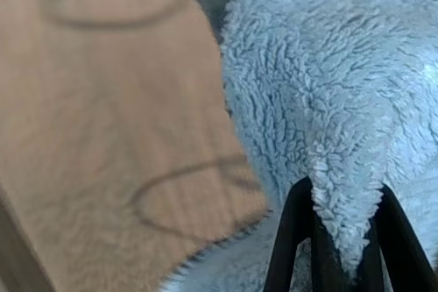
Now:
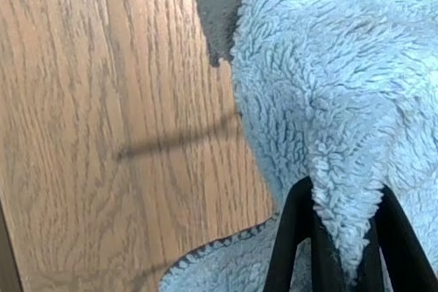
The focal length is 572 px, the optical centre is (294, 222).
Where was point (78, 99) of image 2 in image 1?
[21, 2]
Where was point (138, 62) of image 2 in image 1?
out of view
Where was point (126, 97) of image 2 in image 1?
out of view
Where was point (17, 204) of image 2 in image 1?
out of view
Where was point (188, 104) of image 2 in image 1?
out of view
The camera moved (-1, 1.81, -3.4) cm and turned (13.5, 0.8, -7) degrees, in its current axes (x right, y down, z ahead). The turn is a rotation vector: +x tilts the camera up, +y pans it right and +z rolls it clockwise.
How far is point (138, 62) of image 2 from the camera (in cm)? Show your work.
Match in image 1: out of view, so can't triangulate
Depth by eye: about 45.8 cm
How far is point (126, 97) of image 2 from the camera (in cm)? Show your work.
Match in image 1: out of view, so can't triangulate
Depth by eye: about 47.0 cm
